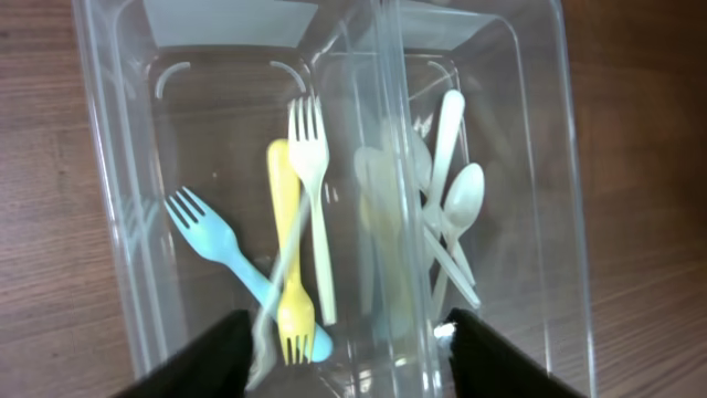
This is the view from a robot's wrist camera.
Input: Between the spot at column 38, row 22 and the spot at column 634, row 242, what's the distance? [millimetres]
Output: 587 mm
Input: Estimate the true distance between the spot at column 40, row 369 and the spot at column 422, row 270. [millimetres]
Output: Just about 259 mm.
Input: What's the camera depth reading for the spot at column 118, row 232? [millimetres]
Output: Somewhere near 225 mm.
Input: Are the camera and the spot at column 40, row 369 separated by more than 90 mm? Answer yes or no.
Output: yes
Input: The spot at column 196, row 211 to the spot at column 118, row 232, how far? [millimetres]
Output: I get 48 mm.
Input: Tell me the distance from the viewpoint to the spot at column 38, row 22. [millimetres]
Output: About 210 mm.
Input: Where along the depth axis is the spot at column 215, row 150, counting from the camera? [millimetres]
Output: Roughly 246 mm.
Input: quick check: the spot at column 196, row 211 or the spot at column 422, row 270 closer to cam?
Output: That's the spot at column 196, row 211.
